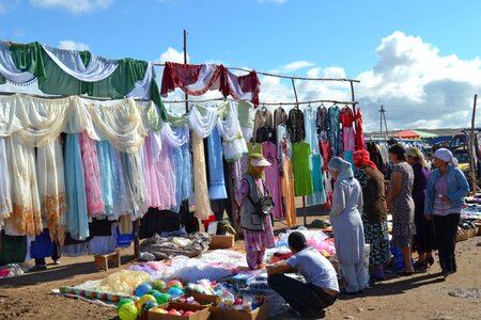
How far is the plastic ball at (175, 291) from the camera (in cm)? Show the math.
Edges: (167, 291), (183, 292)
True span ~ 18.4 cm
Span in the image = sqrt((183 - 167)**2 + (292 - 291)**2) = 16 px
Focal length ~ 500 px
Distance from the camera = focal length * true span / span in the image = 500 * 18.4 / 16 = 575.0 cm
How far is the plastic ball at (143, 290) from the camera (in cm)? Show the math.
Edges: (134, 293), (151, 286)
True span ~ 22.4 cm
Span in the image = sqrt((151 - 134)**2 + (293 - 286)**2) = 18 px
Distance from the camera = focal length * true span / span in the image = 500 * 22.4 / 18 = 622.2 cm
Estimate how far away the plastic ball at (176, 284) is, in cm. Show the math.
Edges: (168, 283), (183, 285)
True span ~ 18.2 cm
Span in the image = sqrt((183 - 168)**2 + (285 - 283)**2) = 15 px
Distance from the camera = focal length * true span / span in the image = 500 * 18.2 / 15 = 606.7 cm
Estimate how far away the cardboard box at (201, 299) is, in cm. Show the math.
Edges: (187, 294), (219, 299)
True span ~ 34.3 cm
Span in the image = sqrt((219 - 187)**2 + (299 - 294)**2) = 32 px
Distance from the camera = focal length * true span / span in the image = 500 * 34.3 / 32 = 535.9 cm
